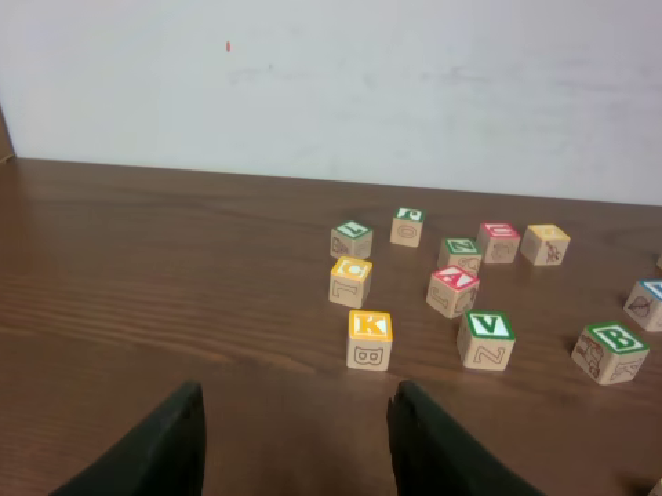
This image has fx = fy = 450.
The side of the image the red-faced cube near x=451, y=294 must move toward to reach the wooden cube near x=611, y=350 is the right.
Left/right direction to push the block near x=659, y=305 to the red-faced cube near x=451, y=294: left.
